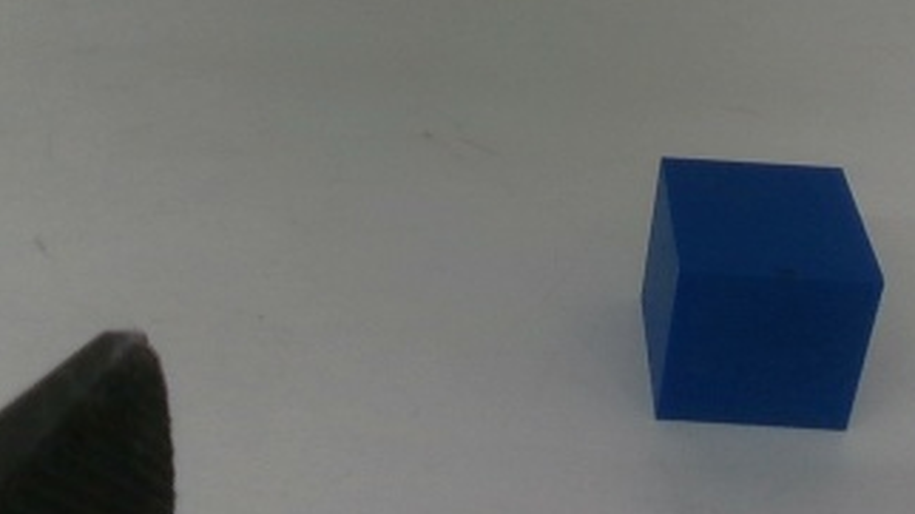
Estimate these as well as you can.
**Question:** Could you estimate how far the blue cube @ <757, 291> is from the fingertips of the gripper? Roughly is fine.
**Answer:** approximately 21 centimeters

